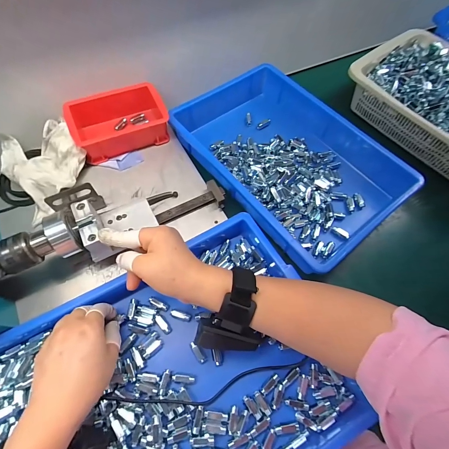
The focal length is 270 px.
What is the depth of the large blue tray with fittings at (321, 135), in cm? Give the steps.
Endpoints: (226, 83), (371, 232)
True size: about 36.3 cm
Apparent size = sqrt((371 - 226)^2 + (232 - 83)^2) = 208 px
Distance = focal length * true size / apparent size = 270 * 36.3 / 208 = 47.1 cm
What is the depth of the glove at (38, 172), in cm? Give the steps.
Endpoints: (3, 135), (52, 213)
True size: about 14.3 cm
Apparent size = sqrt((52 - 3)^2 + (213 - 135)^2) = 92 px
Distance = focal length * true size / apparent size = 270 * 14.3 / 92 = 42.0 cm
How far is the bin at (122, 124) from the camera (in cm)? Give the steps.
Endpoints: (70, 136), (165, 106)
True size: about 16.9 cm
Apparent size = sqrt((165 - 70)^2 + (136 - 106)^2) = 100 px
Distance = focal length * true size / apparent size = 270 * 16.9 / 100 = 45.6 cm
